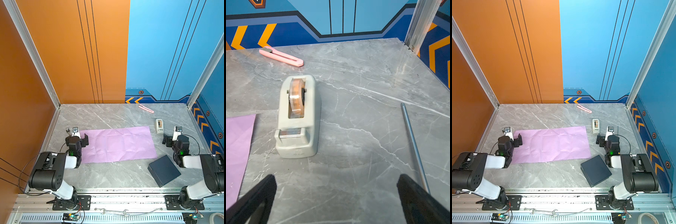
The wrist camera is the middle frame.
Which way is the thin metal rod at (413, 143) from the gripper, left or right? Right
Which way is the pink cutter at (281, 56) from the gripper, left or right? Left
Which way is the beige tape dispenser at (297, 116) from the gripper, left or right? Left
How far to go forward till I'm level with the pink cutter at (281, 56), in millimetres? 302 mm
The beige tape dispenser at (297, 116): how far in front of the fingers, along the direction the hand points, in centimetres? 8.7 cm
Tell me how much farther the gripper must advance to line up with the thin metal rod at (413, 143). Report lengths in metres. 0.077 m
